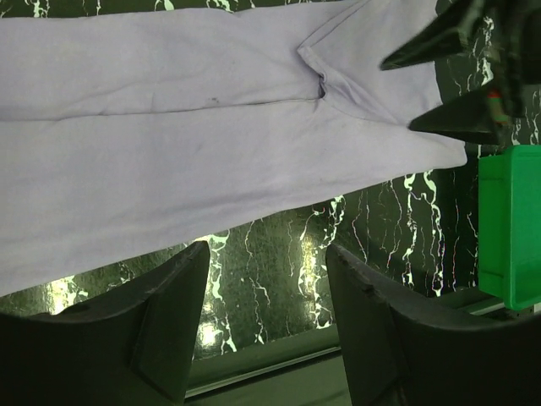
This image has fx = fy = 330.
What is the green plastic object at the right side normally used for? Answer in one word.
Storage
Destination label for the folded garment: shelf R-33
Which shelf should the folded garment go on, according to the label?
Shelf R-33
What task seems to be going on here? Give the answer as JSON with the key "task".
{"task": "folding or handling a piece of clothing"}
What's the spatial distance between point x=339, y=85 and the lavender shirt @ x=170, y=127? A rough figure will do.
21 cm.
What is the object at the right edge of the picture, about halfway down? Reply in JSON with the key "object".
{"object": "green plastic tray or bin"}
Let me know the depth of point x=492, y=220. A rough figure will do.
51 cm.
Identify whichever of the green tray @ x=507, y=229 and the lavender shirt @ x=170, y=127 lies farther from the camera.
The green tray.
